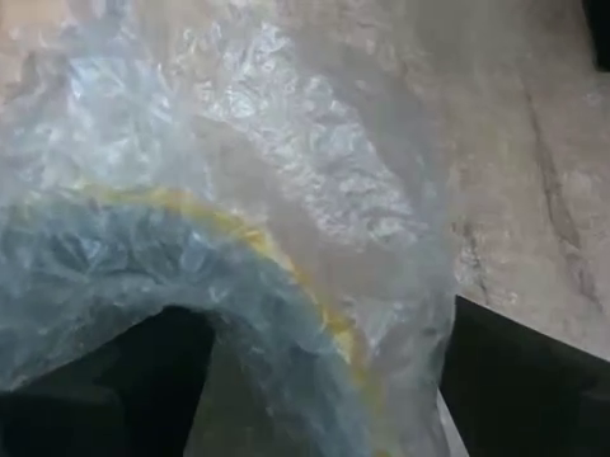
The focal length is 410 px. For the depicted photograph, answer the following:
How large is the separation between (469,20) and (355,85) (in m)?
0.066

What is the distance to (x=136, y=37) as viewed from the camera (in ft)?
0.542

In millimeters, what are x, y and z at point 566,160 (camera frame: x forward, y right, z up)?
(188, 114, 30)

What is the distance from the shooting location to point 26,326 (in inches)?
4.16

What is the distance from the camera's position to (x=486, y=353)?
0.261ft

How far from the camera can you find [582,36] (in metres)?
0.196

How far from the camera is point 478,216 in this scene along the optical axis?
0.182 m

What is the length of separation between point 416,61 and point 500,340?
14.8cm

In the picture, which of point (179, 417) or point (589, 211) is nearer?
point (179, 417)

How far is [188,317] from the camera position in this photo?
8.3 centimetres

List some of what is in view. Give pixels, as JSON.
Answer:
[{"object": "bubble wrap", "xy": [287, 165]}, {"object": "mug", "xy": [186, 274]}]

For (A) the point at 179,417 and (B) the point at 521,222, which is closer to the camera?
(A) the point at 179,417

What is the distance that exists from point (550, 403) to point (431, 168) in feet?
0.429

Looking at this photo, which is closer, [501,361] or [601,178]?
[501,361]

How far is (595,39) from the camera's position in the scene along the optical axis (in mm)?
194

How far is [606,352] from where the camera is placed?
179 millimetres

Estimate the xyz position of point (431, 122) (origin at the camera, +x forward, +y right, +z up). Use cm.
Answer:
(18.6, 5.5, 4.7)

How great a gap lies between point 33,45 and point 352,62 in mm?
133
